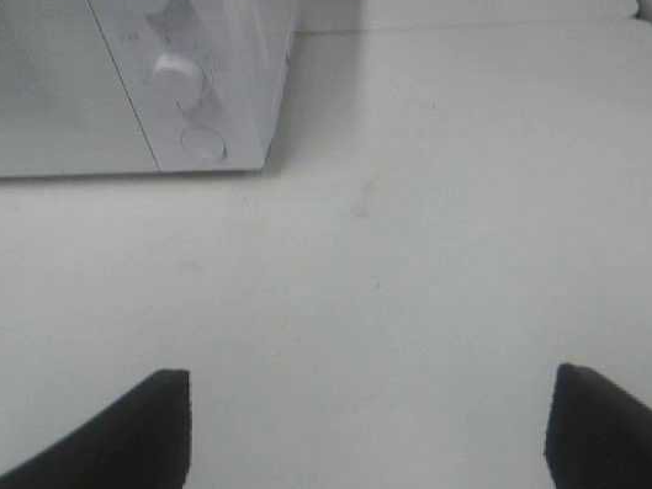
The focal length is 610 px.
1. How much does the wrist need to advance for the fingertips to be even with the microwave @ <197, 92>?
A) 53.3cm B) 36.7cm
B
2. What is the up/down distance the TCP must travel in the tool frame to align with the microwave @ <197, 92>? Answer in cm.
Up 2.0cm.
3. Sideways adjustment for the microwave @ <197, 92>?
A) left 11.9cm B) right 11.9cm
A
